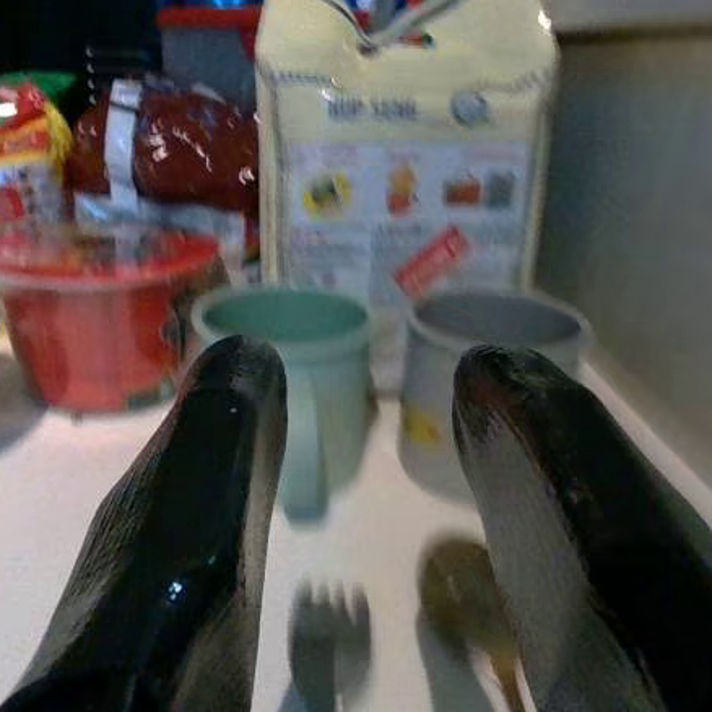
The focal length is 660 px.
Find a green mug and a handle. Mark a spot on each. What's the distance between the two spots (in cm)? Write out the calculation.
Green mug: pixel (319, 442), depth ~ 26.8 cm
Handle: pixel (304, 480), depth ~ 27.2 cm
Difference in the image plane ~ 1.7 cm
Depth difference = 27.2 - 26.8 = 0.4 cm
Total distance = sqrt(difference in the image plane**2 + depth difference**2) = sqrt(1.7**2 + 0.4**2) = 1.7 cm
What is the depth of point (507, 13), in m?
0.325
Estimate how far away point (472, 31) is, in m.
0.332
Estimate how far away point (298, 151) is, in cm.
31.4
